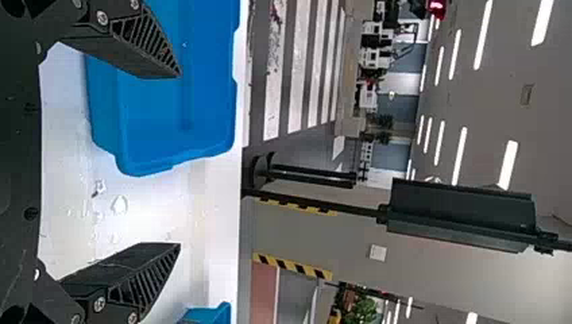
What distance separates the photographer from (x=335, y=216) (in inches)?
99.59

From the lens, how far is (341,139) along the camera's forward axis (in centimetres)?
821.3

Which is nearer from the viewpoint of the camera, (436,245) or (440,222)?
(440,222)

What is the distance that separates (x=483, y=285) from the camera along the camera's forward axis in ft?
7.29

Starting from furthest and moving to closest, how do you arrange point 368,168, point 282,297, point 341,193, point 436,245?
point 368,168 > point 282,297 > point 341,193 > point 436,245

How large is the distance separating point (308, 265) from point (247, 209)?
29.80 inches

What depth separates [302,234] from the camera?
265.2 cm

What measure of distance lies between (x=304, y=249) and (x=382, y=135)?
10665 millimetres

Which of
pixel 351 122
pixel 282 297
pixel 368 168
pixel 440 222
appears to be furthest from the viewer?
pixel 368 168

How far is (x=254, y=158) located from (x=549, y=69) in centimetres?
332.6

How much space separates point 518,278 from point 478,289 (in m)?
0.28

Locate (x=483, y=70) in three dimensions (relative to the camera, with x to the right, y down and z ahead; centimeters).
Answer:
(354.9, -162.2, 520.2)

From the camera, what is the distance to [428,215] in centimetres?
162.4

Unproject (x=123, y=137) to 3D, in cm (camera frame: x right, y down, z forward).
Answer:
(-16.6, -2.4, 29.6)

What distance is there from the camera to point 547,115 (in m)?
3.07

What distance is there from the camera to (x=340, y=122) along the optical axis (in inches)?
273.26

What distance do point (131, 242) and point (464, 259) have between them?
2.51 metres

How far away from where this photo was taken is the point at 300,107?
3.82 metres

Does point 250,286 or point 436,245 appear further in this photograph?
point 250,286

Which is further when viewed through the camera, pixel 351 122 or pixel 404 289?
pixel 351 122

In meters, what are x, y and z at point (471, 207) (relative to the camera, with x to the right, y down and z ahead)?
(1.012, 0.254, 1.584)

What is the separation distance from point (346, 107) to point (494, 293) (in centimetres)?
536.4

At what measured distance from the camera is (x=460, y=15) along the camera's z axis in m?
7.26
